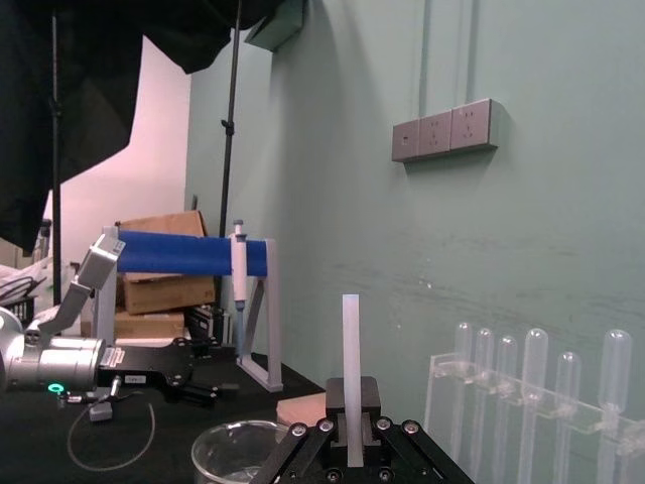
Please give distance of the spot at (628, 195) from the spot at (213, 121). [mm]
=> 2084
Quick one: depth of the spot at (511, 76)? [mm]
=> 756
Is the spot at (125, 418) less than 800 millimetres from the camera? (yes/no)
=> Yes.
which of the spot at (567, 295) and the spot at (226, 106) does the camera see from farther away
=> spot at (226, 106)
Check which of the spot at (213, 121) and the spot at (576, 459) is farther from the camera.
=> spot at (213, 121)
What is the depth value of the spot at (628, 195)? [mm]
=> 592
